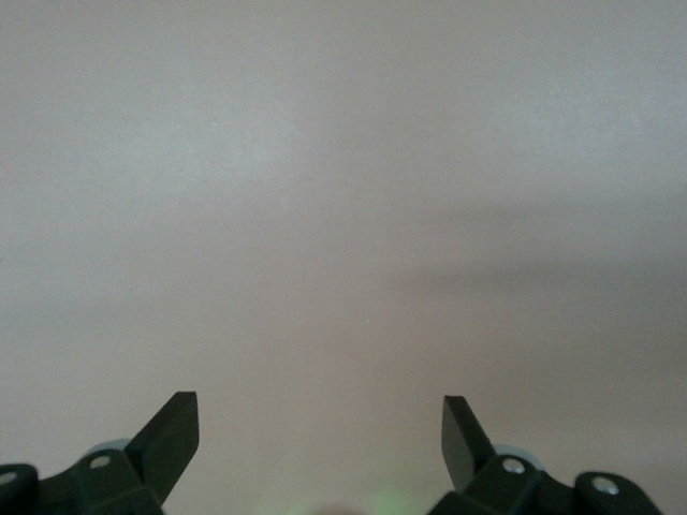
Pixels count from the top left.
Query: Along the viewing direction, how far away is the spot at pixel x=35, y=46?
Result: 21.3 in
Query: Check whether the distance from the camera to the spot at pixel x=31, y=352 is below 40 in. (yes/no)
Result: yes
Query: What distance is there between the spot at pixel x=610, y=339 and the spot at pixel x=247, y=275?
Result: 20.9 in
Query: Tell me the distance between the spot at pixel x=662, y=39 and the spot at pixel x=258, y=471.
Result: 32.5 in
